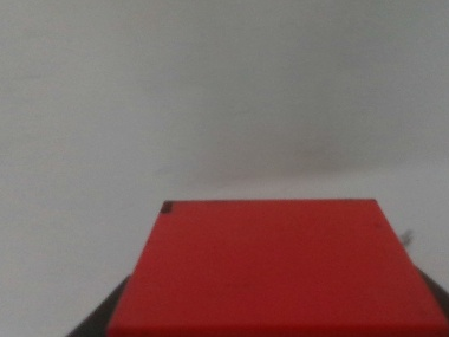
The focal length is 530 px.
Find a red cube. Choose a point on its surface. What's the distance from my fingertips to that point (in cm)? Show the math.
Where the fingertips would meet: at (277, 305), depth ≈ 11.9 cm
Red cube: at (277, 298), depth ≈ 9.4 cm
Ahead = object depth - fingertip depth = 9.4 - 11.9 = -2.5 cm
Right of the fingertips ≈ -0.1 cm
Down from the fingertips ≈ -0.7 cm
Distance = sqrt(ahead^2 + right^2 + down^2) = sqrt((-2.5)^2 + (-0.1)^2 + (-0.7)^2) = 2.6 cm
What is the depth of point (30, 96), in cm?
16.5
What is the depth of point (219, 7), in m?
0.162
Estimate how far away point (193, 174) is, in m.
0.172
